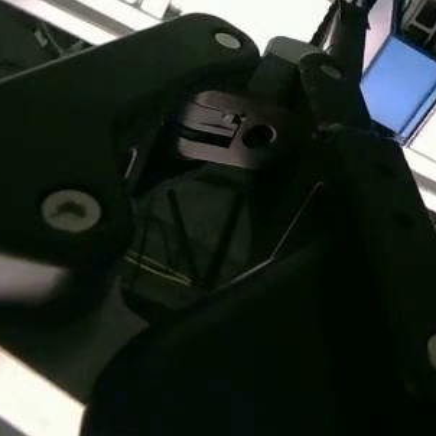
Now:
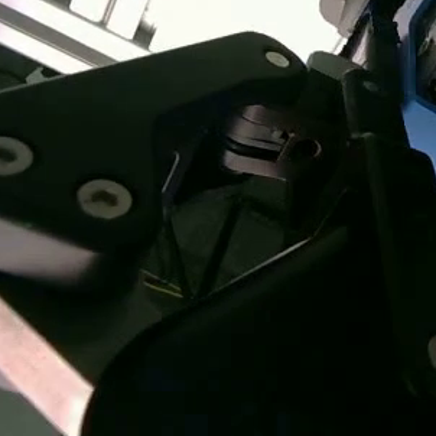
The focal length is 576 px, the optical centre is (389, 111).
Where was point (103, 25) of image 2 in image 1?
[137, 5]
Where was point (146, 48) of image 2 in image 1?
hidden
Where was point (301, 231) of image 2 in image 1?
on the gripper
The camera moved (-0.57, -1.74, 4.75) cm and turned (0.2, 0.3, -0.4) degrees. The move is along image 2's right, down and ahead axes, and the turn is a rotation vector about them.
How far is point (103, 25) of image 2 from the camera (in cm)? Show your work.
Same point in image 1: (137, 5)
Lens distortion: small
Without the rotation = (137, 5) rotated by (-0.2, -0.3, 0.4) degrees = (134, 5)
Parallax in x = 134 - 103 = 31 px
Pixels from centre = 134 - 389 = -255 px
Depth = (focal length × move right - pixels from centre × move ahead) / parallax = (576 × (-0.57) - (-255) × 4.75) / 31 = (-328.32 - (-1211.25)) / 31 = 882.93 / 31 = 28.5 cm
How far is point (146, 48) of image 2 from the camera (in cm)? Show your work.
Same point in image 1: hidden, so can't triangulate
Depth by eye ≈ 28.4 cm
